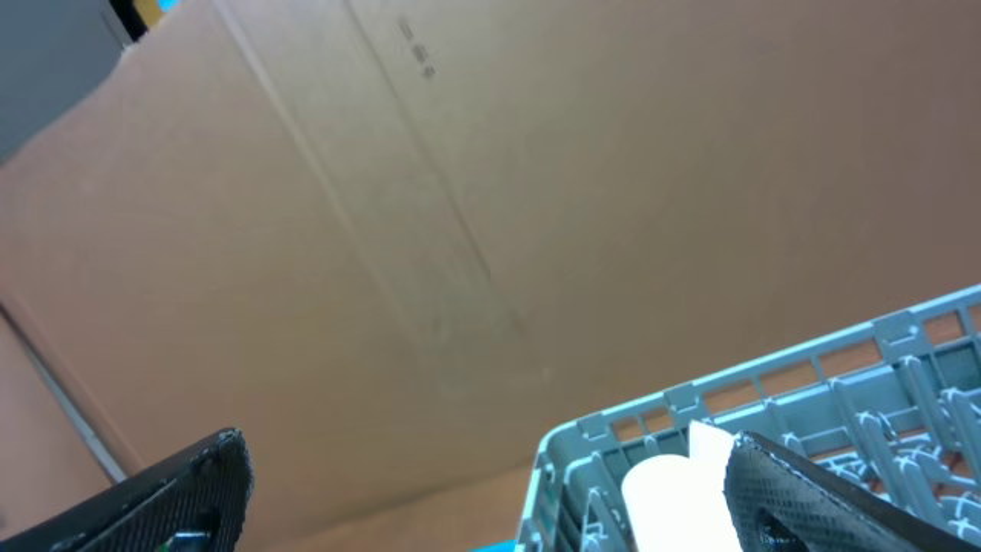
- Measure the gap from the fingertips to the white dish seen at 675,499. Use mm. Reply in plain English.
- It's 287 millimetres.
